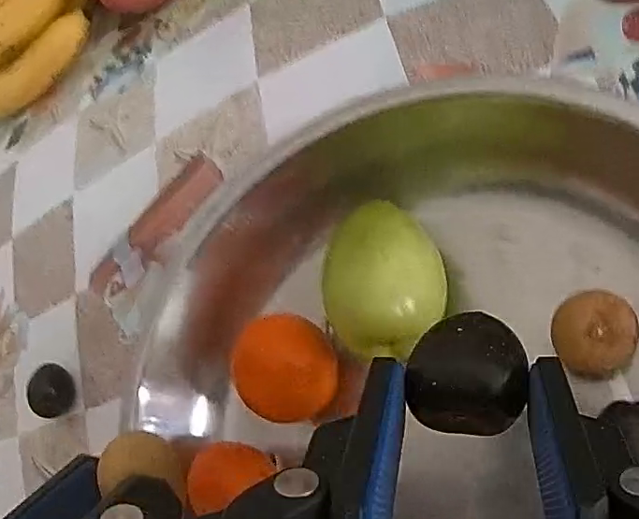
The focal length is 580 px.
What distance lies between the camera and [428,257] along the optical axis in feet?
0.547

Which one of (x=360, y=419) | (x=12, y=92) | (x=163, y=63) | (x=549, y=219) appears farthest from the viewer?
(x=12, y=92)

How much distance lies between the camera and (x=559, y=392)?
0.100 metres

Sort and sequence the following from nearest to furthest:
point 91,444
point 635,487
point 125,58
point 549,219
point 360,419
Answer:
point 635,487
point 360,419
point 549,219
point 91,444
point 125,58

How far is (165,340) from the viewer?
0.207 meters

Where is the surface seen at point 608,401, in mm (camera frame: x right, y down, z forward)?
(84, 44, 151)

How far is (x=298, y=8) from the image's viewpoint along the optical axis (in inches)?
10.57

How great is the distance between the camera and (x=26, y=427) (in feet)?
0.919

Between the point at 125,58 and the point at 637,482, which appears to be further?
the point at 125,58

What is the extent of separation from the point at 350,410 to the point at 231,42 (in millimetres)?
195

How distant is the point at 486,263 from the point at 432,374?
0.077m

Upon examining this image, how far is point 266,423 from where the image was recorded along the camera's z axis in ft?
0.673

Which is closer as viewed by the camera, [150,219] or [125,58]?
[150,219]

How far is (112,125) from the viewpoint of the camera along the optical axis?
12.25 inches

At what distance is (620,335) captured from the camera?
0.452ft

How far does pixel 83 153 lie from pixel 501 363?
11.16 inches

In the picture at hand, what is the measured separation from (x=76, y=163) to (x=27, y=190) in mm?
52

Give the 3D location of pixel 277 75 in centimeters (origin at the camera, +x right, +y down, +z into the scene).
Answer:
(-2.2, -8.4, 25.8)

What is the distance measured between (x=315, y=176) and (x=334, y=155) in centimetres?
1.0

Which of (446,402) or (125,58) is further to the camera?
(125,58)

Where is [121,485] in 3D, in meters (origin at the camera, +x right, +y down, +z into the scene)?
(-0.049, 0.052, 0.122)

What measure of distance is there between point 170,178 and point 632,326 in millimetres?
214

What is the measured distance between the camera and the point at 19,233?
33.1 centimetres
